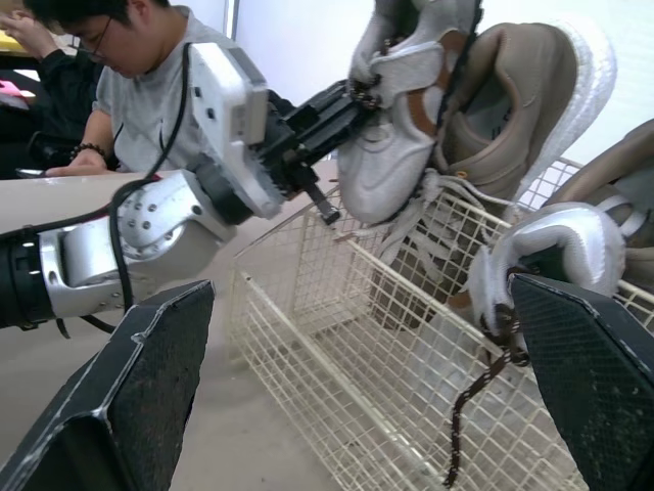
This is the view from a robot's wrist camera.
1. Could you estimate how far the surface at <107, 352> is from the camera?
Approximately 0.066 m.
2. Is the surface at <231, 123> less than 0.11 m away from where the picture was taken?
no
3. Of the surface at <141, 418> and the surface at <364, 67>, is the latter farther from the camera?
yes
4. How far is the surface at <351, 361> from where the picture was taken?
Depth: 0.359 m.
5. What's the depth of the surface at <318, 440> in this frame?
The camera is 0.292 m from the surface at <318, 440>.
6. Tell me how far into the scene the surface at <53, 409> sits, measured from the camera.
Roughly 0.058 m.
